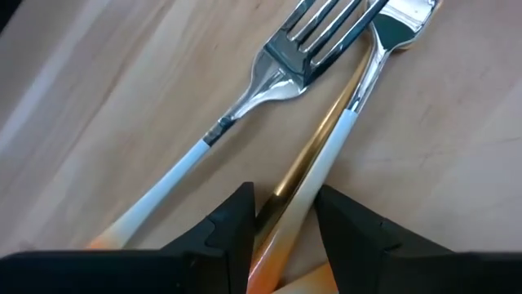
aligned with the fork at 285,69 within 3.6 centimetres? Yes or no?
No.
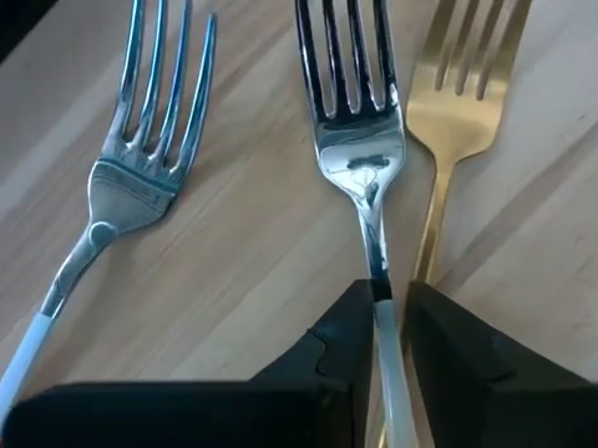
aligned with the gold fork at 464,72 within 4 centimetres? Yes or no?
No.
